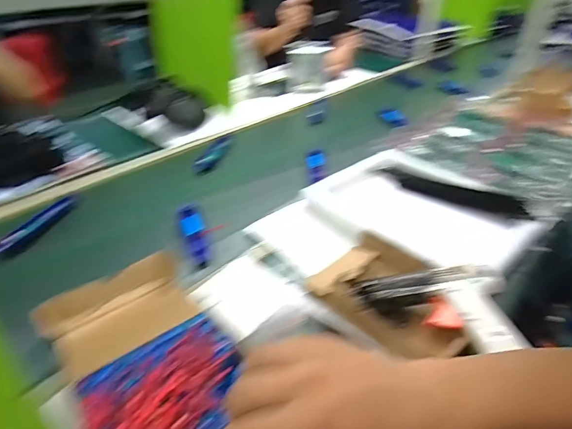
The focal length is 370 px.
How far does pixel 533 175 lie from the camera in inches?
31.64

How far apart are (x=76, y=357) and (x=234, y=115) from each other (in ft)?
2.589

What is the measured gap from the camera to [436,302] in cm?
49.2

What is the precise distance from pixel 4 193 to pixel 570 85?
5.918ft

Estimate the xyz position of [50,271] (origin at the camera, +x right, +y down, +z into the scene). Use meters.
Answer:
(-0.448, 0.109, 0.721)

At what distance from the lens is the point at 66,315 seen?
0.507 metres

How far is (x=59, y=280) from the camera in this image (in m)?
0.741

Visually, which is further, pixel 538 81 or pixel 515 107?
pixel 538 81

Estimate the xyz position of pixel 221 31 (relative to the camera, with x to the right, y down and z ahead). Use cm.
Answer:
(-17.7, -50.6, 103.6)

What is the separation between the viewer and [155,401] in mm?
360

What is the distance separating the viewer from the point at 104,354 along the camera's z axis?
0.446 metres

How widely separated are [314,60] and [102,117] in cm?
69.3

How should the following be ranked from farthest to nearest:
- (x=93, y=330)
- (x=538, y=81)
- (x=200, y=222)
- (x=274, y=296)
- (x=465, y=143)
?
(x=538, y=81) > (x=465, y=143) > (x=200, y=222) > (x=274, y=296) > (x=93, y=330)

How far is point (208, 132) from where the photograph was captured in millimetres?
1027

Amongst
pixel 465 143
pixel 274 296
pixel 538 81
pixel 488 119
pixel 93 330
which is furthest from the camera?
pixel 538 81

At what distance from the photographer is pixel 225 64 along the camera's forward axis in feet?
3.582

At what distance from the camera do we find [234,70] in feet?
3.774

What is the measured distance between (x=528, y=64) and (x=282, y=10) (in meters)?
1.062

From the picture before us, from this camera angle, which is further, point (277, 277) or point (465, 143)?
point (465, 143)

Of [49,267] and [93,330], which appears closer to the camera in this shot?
[93,330]

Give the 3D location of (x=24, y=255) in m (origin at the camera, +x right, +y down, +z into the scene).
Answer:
(-0.462, 0.073, 0.670)

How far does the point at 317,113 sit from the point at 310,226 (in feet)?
1.769

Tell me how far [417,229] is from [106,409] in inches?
24.53
